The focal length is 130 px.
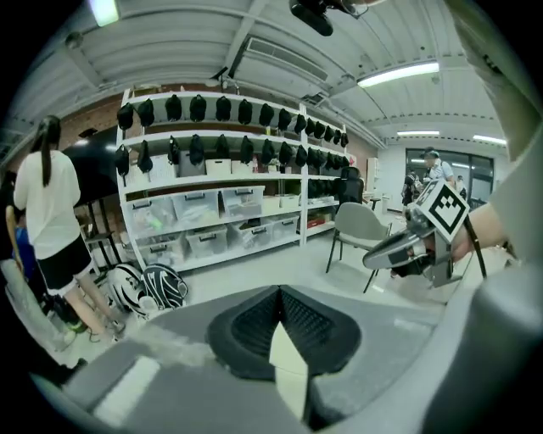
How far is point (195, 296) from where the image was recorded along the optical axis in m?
0.964

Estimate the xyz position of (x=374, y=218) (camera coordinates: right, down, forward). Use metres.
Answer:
(0.695, -0.013, 0.758)

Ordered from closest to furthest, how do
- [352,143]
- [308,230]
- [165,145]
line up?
[165,145], [308,230], [352,143]

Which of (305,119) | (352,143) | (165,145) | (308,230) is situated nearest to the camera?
(165,145)

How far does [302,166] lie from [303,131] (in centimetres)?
44.8

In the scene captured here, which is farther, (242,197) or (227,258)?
(227,258)

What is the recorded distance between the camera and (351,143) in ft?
8.962

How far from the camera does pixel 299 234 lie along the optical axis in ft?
5.974

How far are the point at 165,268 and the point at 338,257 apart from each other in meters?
1.828

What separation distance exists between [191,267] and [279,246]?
46.75 inches

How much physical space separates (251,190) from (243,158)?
32.3 cm

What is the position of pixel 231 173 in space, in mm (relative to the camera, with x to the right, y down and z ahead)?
(-446, -486, 1247)

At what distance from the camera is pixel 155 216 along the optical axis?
848mm

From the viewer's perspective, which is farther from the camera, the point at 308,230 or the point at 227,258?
the point at 308,230

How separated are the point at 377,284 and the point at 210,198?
1785 millimetres

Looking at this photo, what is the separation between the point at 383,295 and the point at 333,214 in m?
1.653

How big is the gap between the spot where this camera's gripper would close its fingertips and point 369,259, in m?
0.156

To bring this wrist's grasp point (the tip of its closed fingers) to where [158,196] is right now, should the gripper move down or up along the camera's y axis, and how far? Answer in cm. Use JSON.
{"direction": "up", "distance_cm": 24.4}

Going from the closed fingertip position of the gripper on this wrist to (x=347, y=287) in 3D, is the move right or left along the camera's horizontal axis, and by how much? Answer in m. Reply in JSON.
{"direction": "right", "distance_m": 0.676}

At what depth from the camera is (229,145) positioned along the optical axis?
52.79 inches

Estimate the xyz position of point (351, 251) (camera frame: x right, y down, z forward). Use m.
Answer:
(1.078, 0.436, 1.606)

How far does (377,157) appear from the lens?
11.633 feet

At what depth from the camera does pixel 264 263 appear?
1488 millimetres

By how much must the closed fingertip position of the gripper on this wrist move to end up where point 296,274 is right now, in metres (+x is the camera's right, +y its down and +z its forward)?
(0.226, 0.518, 1.171)

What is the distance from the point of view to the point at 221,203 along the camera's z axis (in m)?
1.262

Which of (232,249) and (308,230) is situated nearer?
(232,249)

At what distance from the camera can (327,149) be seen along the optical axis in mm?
1662
